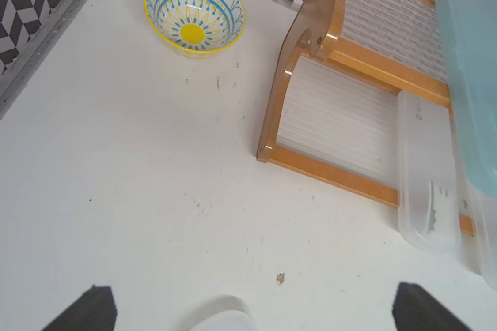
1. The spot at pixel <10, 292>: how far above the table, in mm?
0 mm
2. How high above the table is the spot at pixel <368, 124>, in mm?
15 mm
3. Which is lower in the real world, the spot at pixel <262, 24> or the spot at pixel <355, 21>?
the spot at pixel <262, 24>
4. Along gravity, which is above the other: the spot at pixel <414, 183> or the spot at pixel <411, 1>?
the spot at pixel <411, 1>
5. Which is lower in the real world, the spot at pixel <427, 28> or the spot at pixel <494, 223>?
the spot at pixel <494, 223>
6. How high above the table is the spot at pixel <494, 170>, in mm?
176 mm
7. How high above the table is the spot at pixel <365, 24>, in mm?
159 mm
